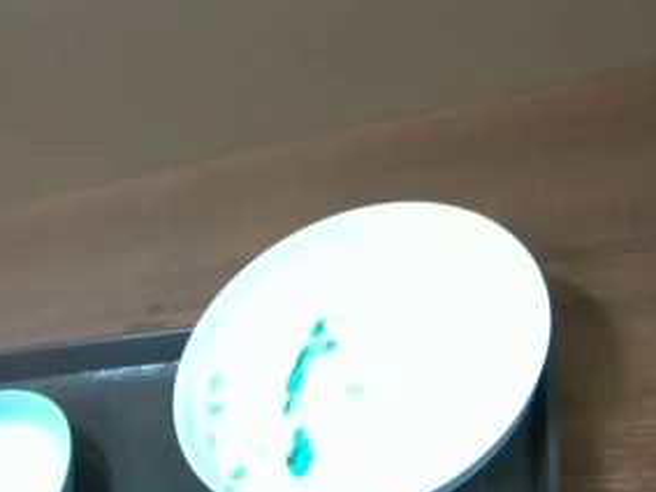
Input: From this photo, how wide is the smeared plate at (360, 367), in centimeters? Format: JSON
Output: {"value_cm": 17.6}
